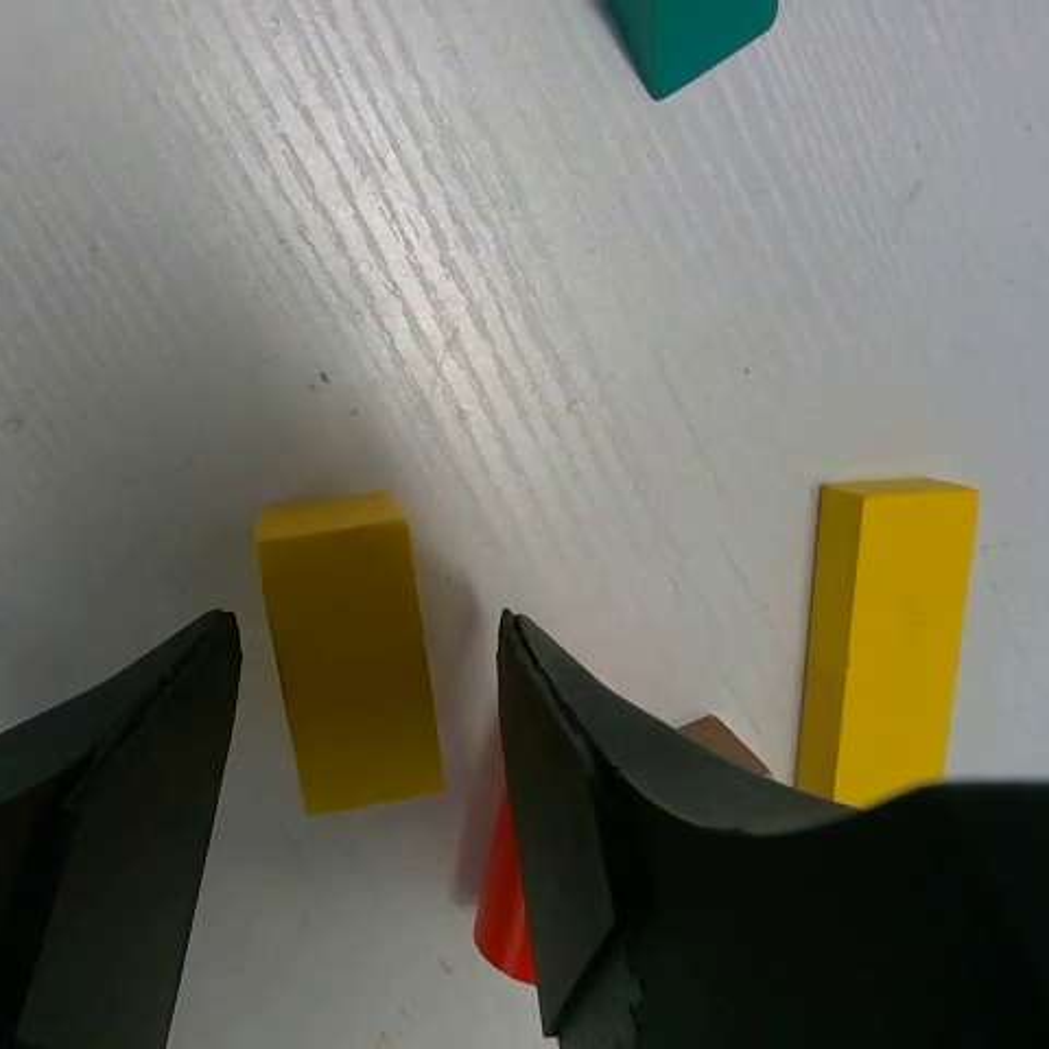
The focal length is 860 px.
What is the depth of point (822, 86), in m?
0.152
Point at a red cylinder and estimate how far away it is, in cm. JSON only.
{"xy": [501, 923], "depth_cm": 16.6}
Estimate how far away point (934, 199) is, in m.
0.160
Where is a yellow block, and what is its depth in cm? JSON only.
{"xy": [337, 558], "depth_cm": 13.5}
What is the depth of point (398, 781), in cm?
14.8
